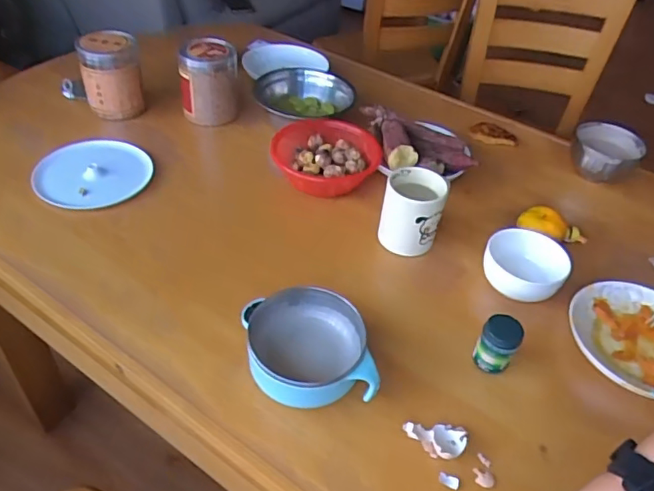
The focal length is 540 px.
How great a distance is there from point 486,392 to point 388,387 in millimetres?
116

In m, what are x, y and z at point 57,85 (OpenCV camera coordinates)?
(-0.507, -0.301, 1.004)

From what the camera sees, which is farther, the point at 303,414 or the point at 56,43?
the point at 56,43

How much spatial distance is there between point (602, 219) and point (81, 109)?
0.953 metres

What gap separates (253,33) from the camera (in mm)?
1285

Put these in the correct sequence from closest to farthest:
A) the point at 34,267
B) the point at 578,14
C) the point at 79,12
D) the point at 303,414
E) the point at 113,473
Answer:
1. the point at 303,414
2. the point at 34,267
3. the point at 113,473
4. the point at 578,14
5. the point at 79,12

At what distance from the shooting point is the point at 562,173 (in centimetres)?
101.5

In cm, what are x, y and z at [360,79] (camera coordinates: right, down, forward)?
(7.9, -38.8, 125.2)

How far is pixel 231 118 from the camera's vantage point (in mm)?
999

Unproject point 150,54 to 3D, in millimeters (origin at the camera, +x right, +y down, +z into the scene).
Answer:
(-377, -408, 1142)

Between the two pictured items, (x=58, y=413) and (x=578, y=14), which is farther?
(x=578, y=14)

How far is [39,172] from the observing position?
813mm

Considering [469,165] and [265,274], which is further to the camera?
[469,165]

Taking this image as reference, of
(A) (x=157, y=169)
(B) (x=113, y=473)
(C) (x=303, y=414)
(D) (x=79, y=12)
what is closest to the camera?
(C) (x=303, y=414)

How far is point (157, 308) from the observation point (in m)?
0.663

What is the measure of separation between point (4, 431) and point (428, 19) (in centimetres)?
182.1

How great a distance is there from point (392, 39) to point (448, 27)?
291 mm

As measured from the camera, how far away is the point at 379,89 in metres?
1.266

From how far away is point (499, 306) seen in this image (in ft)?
2.363

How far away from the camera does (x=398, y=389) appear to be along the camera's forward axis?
0.602 m

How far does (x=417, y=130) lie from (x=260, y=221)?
1.120 feet

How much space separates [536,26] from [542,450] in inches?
59.39

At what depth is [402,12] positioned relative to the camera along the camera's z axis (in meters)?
1.830
